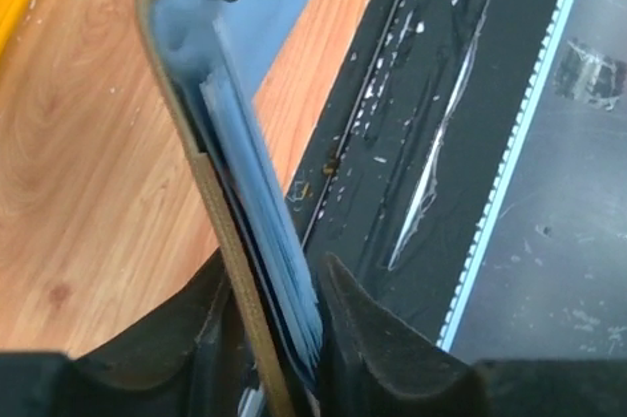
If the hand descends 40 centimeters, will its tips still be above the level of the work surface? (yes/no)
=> no
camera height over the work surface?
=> about 40.3 centimeters
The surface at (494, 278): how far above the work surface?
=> about 0.0 centimeters
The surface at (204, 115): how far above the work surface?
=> about 30.6 centimeters
